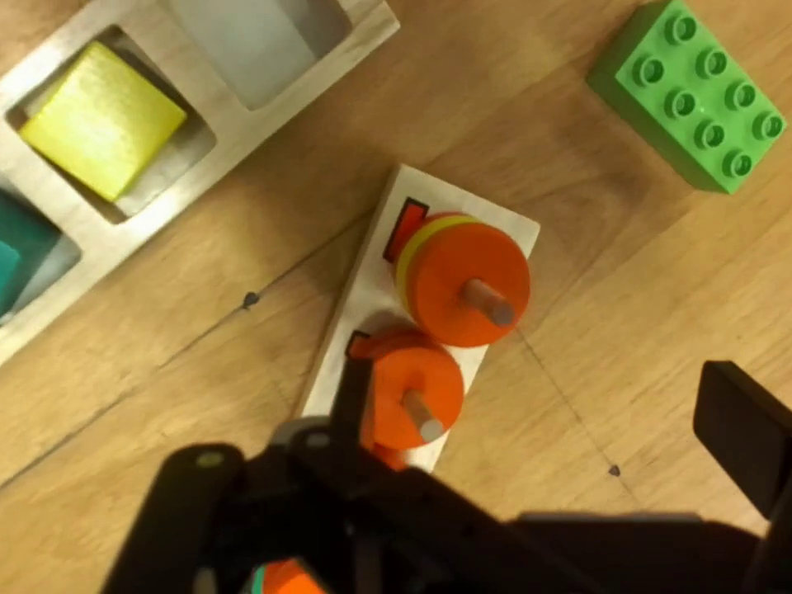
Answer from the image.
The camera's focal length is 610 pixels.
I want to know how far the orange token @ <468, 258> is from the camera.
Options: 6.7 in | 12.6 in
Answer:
6.7 in
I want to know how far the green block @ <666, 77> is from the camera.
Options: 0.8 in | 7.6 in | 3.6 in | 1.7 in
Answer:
7.6 in
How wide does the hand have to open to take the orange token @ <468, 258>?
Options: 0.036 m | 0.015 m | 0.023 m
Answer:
0.036 m
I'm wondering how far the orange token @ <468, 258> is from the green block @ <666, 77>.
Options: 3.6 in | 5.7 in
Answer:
3.6 in
